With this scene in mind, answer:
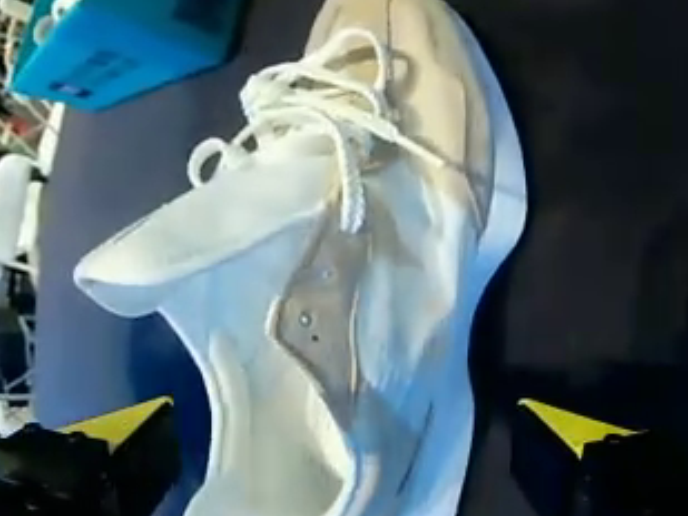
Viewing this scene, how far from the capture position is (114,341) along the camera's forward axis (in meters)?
0.48

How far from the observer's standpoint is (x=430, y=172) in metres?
0.17

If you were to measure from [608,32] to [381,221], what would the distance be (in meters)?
0.14

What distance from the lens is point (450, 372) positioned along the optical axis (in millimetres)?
183

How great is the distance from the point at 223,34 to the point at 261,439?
1.058 ft

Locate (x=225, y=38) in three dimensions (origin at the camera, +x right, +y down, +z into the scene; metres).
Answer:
(-0.101, -0.185, 0.357)

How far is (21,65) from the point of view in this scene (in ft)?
1.62

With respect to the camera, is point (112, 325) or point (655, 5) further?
point (112, 325)

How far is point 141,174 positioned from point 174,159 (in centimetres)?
7.4

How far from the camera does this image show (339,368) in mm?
142

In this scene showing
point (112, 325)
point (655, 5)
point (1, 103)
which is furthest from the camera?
point (1, 103)

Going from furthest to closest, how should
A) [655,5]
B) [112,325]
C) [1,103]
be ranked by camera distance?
[1,103] → [112,325] → [655,5]

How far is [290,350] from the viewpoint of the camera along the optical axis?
132mm

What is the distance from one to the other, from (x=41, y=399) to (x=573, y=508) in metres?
0.94

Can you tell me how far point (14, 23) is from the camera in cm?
205.8

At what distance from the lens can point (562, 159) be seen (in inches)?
7.46

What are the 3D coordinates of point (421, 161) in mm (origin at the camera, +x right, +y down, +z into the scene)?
(29, -35, 168)

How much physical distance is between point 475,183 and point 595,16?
10.9cm

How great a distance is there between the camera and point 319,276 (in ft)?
0.45

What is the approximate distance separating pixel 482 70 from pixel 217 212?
0.13 m

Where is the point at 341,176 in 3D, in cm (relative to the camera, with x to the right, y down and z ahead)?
(-0.1, -2.5, 14.3)
